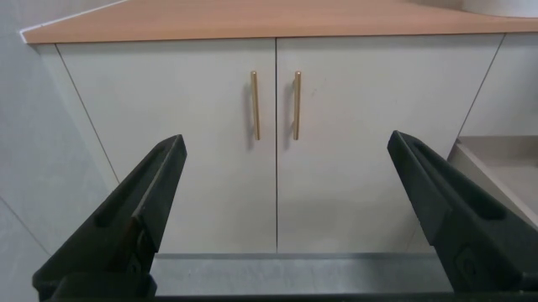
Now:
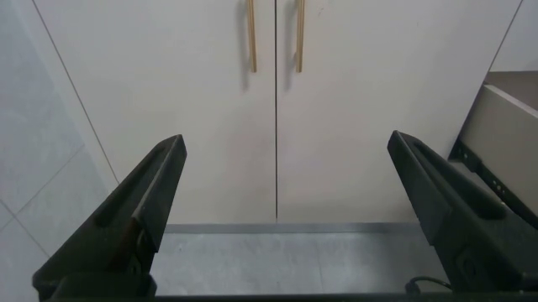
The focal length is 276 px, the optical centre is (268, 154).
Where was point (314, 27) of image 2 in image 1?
[309, 103]
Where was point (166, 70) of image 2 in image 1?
[182, 134]
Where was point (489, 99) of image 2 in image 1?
[460, 158]
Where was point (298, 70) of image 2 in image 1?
[295, 138]
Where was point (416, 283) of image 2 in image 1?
out of view
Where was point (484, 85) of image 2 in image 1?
[456, 144]
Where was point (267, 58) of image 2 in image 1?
[269, 125]
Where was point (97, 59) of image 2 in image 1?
[122, 125]
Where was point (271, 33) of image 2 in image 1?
[272, 107]
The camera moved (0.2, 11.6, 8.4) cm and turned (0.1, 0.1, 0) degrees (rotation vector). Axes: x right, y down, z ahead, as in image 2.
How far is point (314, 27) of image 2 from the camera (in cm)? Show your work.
Match in image 1: (309, 103)
Lens distortion: small
Without the rotation = (309, 103) rotated by (-0.1, -0.1, 0) degrees = (308, 104)
Parallax in y = 104 - 27 = 77 px
Pixels from centre = 104 - 154 = -50 px
Depth = (focal length * move down - pixels from centre * move ahead) / parallax = (276 * 11.6 - (-50) * 8.4) / 77 = (3201.6 - (-420)) / 77 = 3621.6 / 77 = 47.0 cm
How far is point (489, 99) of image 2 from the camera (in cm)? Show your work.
Match in image 1: (460, 158)
Lens distortion: small
Without the rotation = (460, 158) rotated by (-0.1, -0.1, 0) degrees = (459, 158)
Parallax in y = 158 - 99 = 59 px
Pixels from centre = 158 - 154 = 4 px
Depth = (focal length * move down - pixels from centre * move ahead) / parallax = (276 * 11.6 - 4 * 8.4) / 59 = (3201.6 - 33.6) / 59 = 3168 / 59 = 53.7 cm
